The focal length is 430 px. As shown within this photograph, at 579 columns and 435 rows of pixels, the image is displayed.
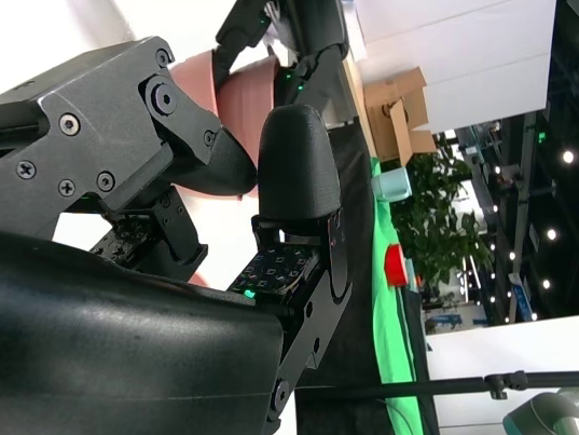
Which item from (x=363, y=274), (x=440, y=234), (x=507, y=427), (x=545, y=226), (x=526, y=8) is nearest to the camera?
(x=363, y=274)

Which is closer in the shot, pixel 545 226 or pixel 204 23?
pixel 204 23

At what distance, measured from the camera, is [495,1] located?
201.6 cm

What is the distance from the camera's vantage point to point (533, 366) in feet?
6.804

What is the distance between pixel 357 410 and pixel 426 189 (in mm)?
3308

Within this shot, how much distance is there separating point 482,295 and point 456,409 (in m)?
2.829

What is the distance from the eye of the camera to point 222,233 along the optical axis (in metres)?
0.460

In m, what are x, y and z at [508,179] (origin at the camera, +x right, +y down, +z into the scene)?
(2.336, -0.403, 4.503)

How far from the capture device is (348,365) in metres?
0.870

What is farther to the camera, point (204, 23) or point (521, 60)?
point (521, 60)

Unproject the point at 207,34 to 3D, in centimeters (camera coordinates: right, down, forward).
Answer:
(-10.0, -22.4, 51.9)

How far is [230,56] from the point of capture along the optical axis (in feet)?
1.078

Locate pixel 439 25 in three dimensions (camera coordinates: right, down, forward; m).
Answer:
(0.747, -0.958, 2.107)

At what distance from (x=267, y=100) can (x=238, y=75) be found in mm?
39

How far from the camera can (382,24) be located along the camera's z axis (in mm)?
2114

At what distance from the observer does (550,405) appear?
128.9cm

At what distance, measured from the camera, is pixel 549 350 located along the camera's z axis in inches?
81.71

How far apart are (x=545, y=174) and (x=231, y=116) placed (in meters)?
4.893

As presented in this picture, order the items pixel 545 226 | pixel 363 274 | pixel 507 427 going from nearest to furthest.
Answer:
pixel 363 274, pixel 507 427, pixel 545 226

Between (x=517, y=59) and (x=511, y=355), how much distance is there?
1531 mm

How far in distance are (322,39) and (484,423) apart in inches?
91.78

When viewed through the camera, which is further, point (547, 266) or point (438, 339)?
point (547, 266)

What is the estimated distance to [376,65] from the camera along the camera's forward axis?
2264 millimetres
